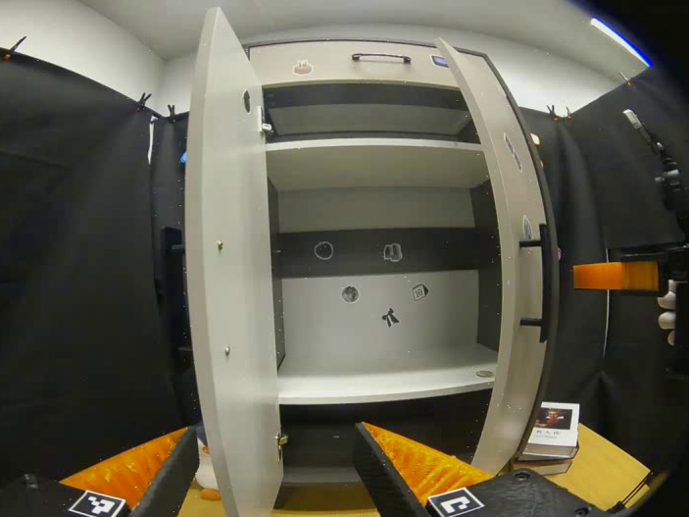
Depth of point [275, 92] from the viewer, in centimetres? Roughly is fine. Estimated at 49 centimetres.
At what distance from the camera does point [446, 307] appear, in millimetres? That's 725 millimetres.
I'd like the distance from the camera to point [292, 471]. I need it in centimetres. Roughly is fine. Point [292, 471] sits about 45 centimetres away.
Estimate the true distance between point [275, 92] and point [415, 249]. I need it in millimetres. Somewhere around 475 millimetres.
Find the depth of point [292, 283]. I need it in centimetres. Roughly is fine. About 69 centimetres.
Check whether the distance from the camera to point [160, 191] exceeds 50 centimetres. yes
